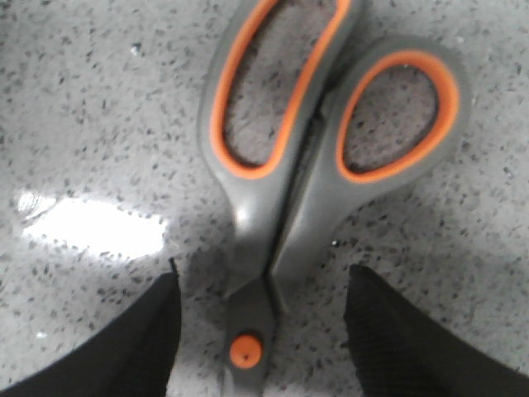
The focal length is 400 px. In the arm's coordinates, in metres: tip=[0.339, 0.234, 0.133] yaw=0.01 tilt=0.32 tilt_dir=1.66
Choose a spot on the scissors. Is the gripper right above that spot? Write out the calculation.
Scissors: at (285, 222)
Where the gripper would land: (270, 289)
Error right in the picture ≈ 0.005 m
Error up in the picture ≈ 0.021 m
Picture right, in the arm's axes = (cos(yaw), sin(yaw)) = (cos(0.01), sin(0.01)) = (1.000, 0.010)
Picture up, in the arm's axes = (-sin(yaw), cos(yaw)) = (-0.010, 1.000)
Move = error right * picture right + error up * picture up = 0.005 * (1.000, 0.010) + 0.021 * (-0.010, 1.000) = (0.005, 0.021) m
Goal = tip + move = (0.339, 0.234) + (0.005, 0.021) = (0.344, 0.255) m
Length of the move = sqrt(0.005^2 + 0.021^2) = 0.022 m
Lined up (within 0.02 m)? 0.022 >= 0.02, so no
